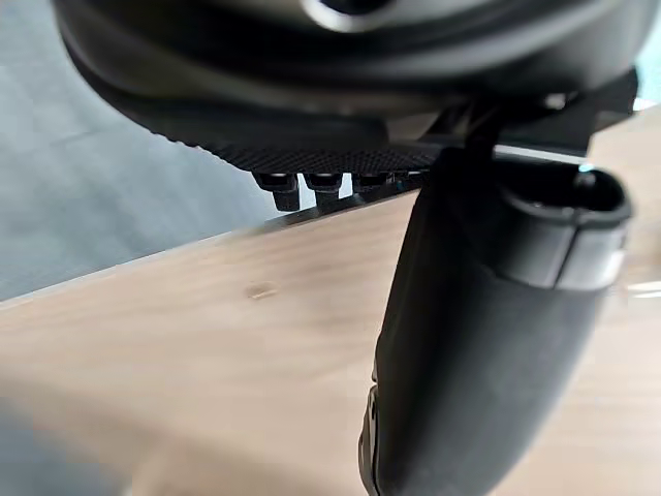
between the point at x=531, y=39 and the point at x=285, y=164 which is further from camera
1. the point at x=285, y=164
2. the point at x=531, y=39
1
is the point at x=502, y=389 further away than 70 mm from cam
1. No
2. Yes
1
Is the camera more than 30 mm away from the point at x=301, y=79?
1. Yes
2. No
1
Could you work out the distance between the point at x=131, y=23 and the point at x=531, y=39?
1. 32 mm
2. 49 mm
2
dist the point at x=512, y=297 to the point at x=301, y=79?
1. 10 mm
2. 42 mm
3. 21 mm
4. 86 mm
2
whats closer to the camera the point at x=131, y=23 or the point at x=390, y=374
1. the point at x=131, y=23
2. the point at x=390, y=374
1
